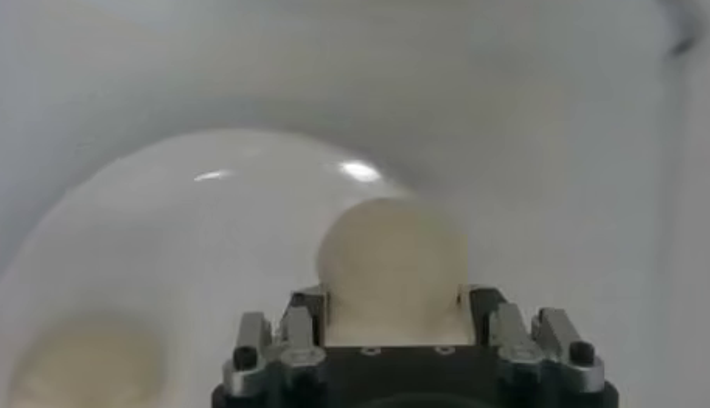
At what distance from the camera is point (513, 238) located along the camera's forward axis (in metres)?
0.410

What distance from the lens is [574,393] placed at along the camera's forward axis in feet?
0.487

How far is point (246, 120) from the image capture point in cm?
36.0

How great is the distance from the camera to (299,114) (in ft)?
1.208

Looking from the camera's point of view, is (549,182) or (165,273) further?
(549,182)

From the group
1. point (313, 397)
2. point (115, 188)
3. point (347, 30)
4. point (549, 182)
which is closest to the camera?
point (313, 397)

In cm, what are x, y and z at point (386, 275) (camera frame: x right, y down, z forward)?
(1.4, 3.1, 22.7)

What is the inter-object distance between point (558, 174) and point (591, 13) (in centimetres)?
14.3

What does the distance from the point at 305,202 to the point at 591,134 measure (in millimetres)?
250

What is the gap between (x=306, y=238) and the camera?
36.5 centimetres

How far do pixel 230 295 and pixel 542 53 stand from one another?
1.016 feet

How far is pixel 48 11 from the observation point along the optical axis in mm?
329

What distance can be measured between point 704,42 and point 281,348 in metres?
0.488

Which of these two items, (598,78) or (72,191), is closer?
(72,191)

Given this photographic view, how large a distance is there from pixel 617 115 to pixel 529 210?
119 millimetres

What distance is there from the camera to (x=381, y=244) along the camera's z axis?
0.231 metres

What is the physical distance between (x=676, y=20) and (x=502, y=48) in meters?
0.181

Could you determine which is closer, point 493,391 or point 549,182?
point 493,391

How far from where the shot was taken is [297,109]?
36.8cm

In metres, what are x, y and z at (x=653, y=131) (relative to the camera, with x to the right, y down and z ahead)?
(0.264, -0.065, 0.439)

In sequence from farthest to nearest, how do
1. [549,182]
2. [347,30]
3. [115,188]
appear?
[549,182]
[347,30]
[115,188]

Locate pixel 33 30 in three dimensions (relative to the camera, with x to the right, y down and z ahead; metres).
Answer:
(-0.206, -0.112, 0.328)

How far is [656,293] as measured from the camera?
443 mm
